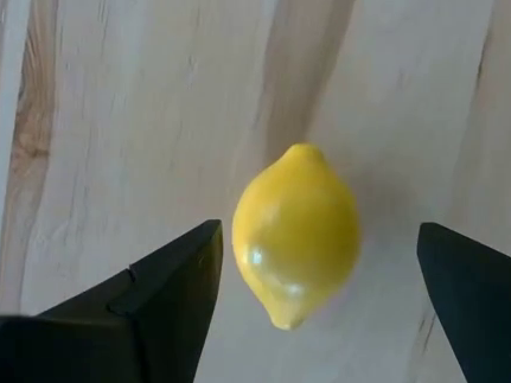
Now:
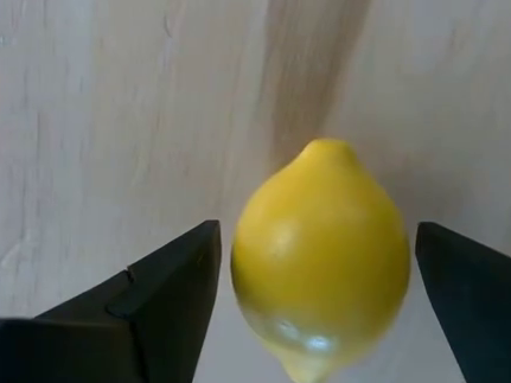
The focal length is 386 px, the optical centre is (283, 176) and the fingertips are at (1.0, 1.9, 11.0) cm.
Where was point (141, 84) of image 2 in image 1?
[169, 104]
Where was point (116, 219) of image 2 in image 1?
[145, 205]
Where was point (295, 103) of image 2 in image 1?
[284, 121]
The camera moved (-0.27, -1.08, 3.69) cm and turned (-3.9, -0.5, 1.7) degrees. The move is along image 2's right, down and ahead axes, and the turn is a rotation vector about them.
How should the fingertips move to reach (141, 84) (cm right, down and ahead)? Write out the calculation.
In image 1: (169, 104)
Lens distortion: small
With the camera's turn undone = (169, 104) rotated by (3.9, 0.5, -1.7) degrees = (168, 80)
Shift in x = 168 − 141 = 27 px
Pixels from centre = 168 − 283 = -115 px
Depth = (focal length × move right − pixels from centre × move ahead) / shift = (386 × (-0.27) − (-115) × 3.69) / 27 = (-104.22 − (-424.35)) / 27 = 320.13 / 27 = 11.9 cm
Right of the camera = (x − centre x) × depth / focal length = (141 − 283) × 11.9 / 386 = -4.4 cm
Down from the camera = (y − centre y) × depth / focal length = (84 − 176) × 11.9 / 386 = -2.8 cm
Offset = (right, down, depth) − fingertips = (-4.4, -2.8, 11.9) − (1.0, 1.9, 11.0) = (-5.4, -4.7, 0.9) cm
Between the fingers? no
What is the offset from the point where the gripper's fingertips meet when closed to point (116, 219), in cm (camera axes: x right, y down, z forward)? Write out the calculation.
In image 1: (145, 205)
Lens distortion: small
With the camera's turn undone = (145, 205) rotated by (3.9, 0.5, -1.7) degrees = (150, 183)
Shift in y = 183 − 219 = -36 px
Pixels from centre = 183 − 176 = 7 px
Depth = (focal length × move down − pixels from centre × move ahead) / shift = (386 × (-1.08) − 7 × 3.69) / (-36) = (-416.88 − 25.83) / (-36) = -442.71 / (-36) = 12.3 cm
Right of the camera = (x − centre x) × depth / focal length = (116 − 283) × 12.3 / 386 = -5.3 cm
Down from the camera = (y − centre y) × depth / focal length = (219 − 176) × 12.3 / 386 = 1.4 cm
Offset = (right, down, depth) − fingertips = (-5.3, 1.4, 12.3) − (1.0, 1.9, 11.0) = (-6.3, -0.5, 1.3) cm
Between the fingers? no
